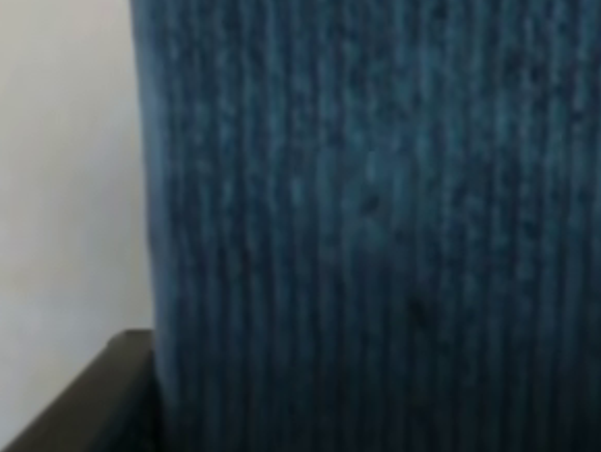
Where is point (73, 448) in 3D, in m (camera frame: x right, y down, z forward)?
(-0.016, 0.016, 0.098)

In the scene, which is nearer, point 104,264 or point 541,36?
point 541,36

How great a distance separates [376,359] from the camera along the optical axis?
0.345 feet

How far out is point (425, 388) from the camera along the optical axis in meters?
0.11

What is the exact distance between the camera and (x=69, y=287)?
0.38 m

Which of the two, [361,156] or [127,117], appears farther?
[127,117]

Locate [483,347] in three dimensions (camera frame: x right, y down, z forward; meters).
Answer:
(0.015, 0.010, 0.104)

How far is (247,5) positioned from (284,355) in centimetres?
3.0

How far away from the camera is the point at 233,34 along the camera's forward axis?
0.10 m

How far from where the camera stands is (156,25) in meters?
0.10

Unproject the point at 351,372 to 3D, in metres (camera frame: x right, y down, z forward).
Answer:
(0.004, 0.012, 0.106)

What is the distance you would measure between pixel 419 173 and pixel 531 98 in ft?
0.04

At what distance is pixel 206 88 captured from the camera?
0.10 meters

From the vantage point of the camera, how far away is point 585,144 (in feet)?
0.31

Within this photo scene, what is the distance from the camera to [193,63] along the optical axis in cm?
9.7

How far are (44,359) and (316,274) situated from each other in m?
0.29

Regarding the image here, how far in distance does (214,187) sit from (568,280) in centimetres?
2.9

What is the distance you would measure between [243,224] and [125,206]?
266mm

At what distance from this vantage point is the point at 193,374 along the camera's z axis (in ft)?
0.35

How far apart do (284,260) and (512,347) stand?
0.78 inches

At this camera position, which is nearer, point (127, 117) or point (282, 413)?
point (282, 413)
